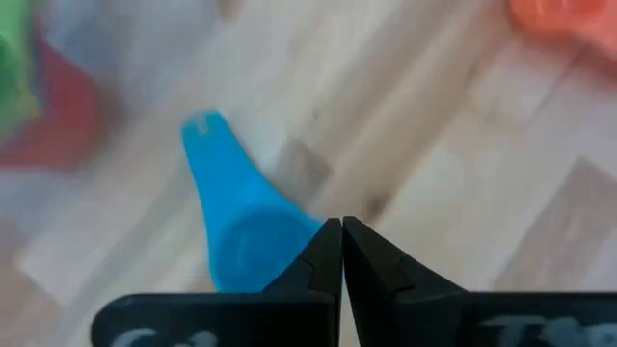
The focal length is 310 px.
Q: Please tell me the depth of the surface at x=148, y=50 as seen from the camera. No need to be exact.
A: approx. 22 cm
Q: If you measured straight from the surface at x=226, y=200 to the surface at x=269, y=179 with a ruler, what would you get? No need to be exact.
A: approx. 3 cm
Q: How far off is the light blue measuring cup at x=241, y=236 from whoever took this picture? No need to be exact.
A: approx. 20 cm
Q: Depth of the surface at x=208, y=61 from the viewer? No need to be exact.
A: approx. 22 cm
